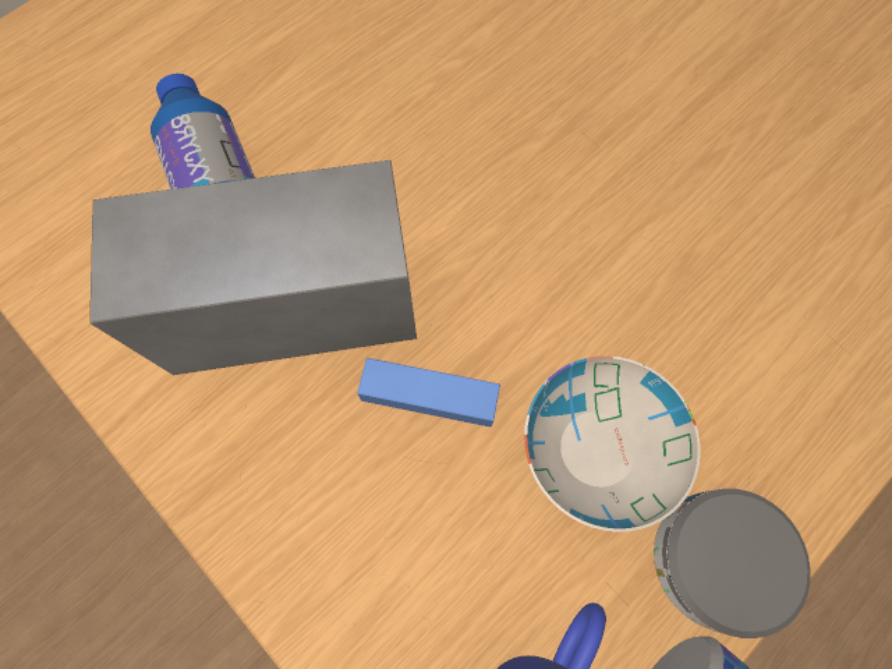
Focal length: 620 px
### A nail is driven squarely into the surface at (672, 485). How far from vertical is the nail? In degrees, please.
59°

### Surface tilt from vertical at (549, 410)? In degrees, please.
41°

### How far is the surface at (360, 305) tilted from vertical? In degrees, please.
0°

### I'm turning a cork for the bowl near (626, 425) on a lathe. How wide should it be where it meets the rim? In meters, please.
0.106 m

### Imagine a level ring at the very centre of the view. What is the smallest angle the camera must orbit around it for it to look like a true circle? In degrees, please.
19°

